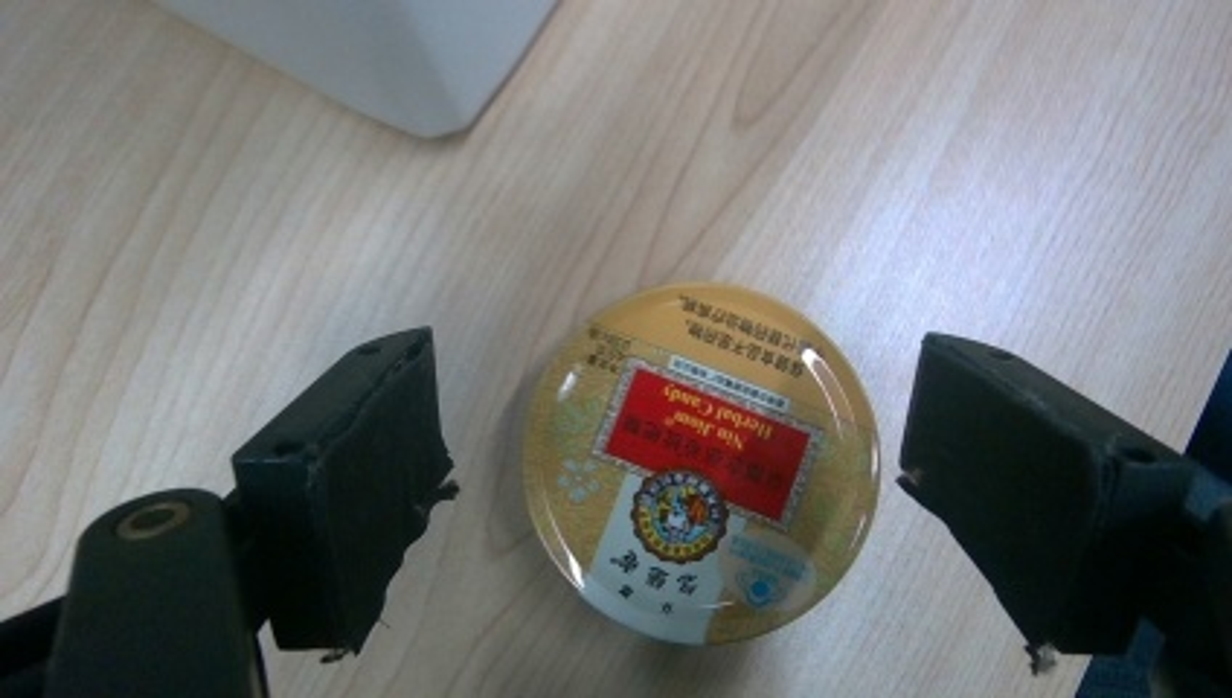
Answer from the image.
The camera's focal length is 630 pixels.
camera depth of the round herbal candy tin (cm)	12.1
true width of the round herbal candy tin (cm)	6.7
